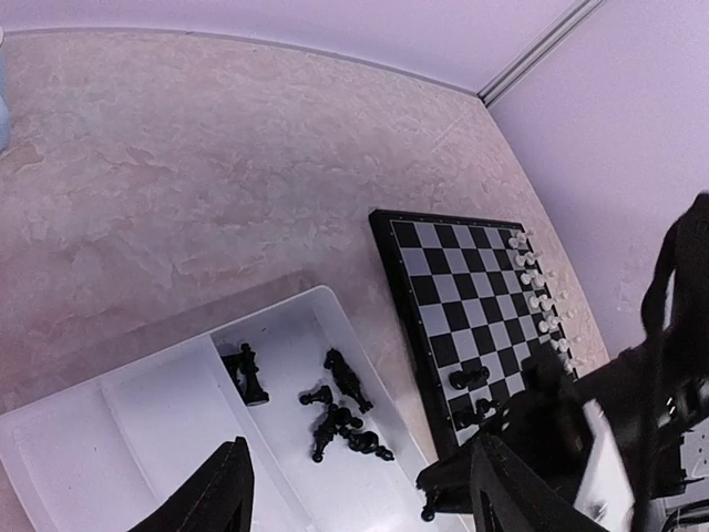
Q: Sideways move to line up with the white tray located at column 96, row 453, please.
A: 16.9 centimetres to the left.
Q: Looking at the image, is the small black pawn located at column 461, row 379 situated on the gripper's left or right?
A: Right.
Q: from the fingertips, is the board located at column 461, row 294 under 79 centimetres away
(Y/N)
A: Y.
Q: how far up or down should you move the gripper, in its own frame, to line up on the white tray located at column 96, row 453?
A: 10.8 centimetres down.
Q: Report the distance the white tray located at column 96, row 453 lies ahead of the fingertips along the gripper's heading.
A: About 6.1 centimetres.
